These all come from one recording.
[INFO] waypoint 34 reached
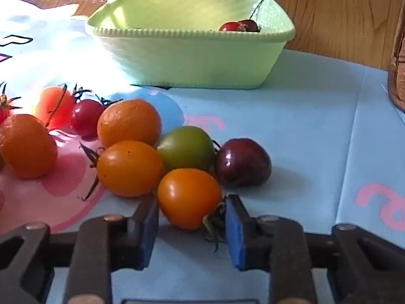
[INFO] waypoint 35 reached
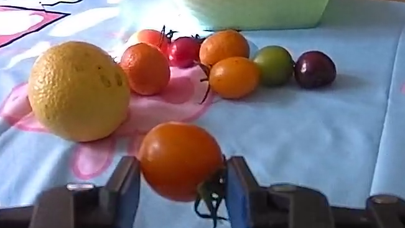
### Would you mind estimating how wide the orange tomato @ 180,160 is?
About 1.0 inches.

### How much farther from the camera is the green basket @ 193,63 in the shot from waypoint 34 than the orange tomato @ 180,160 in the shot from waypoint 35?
5.2 inches.

